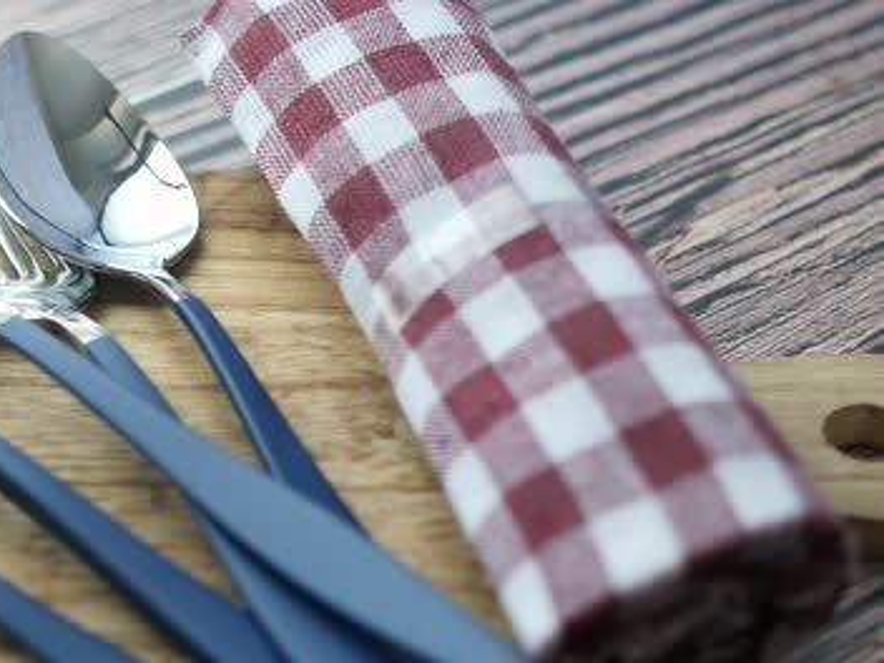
Question: what's the real distance the spoon at <116, 214> to the blue handle at <259, 410>
Roughly is fine. Reply in plain English.
Answer: The 3D distance between the spoon at <116, 214> and the blue handle at <259, 410> comes to 6 cm.

